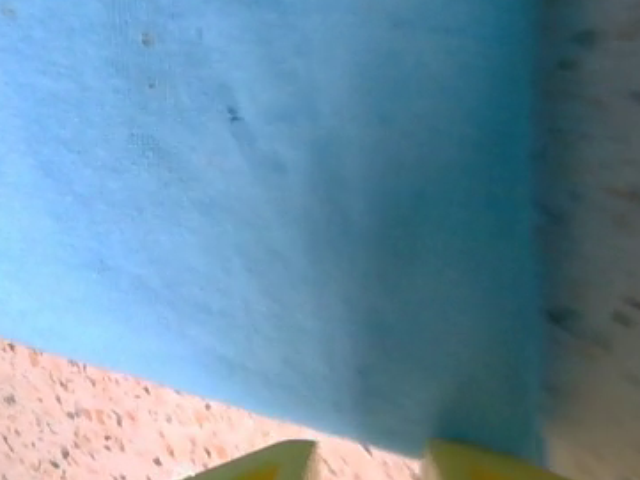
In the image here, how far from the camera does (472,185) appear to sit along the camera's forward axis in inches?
3.17

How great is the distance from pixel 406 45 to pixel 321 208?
0.081ft

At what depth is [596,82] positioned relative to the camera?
2.80 inches

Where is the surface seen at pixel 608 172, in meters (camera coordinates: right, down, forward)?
(0.032, -0.007, 0.074)

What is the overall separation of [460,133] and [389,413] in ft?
0.146

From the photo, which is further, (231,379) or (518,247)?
(231,379)

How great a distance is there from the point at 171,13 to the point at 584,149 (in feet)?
0.182

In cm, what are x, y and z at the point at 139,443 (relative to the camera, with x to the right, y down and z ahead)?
(-3.7, 4.2, 14.7)

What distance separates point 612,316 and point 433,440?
0.094ft

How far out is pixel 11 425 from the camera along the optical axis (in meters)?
0.177

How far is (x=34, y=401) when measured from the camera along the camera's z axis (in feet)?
0.540

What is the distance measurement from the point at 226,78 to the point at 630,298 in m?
0.057

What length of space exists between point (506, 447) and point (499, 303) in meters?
0.022

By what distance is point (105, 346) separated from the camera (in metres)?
0.130

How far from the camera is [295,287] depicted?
9.9 cm

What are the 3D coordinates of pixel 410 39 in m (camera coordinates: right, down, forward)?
(0.010, -0.022, 0.077)

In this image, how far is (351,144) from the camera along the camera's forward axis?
0.086m

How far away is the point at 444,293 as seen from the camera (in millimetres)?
88

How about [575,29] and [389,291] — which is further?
[389,291]

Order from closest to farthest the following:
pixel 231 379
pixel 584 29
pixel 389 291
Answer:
pixel 584 29
pixel 389 291
pixel 231 379

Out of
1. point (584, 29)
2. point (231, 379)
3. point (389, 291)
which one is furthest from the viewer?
point (231, 379)

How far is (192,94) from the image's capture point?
95 mm

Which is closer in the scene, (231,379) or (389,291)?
(389,291)
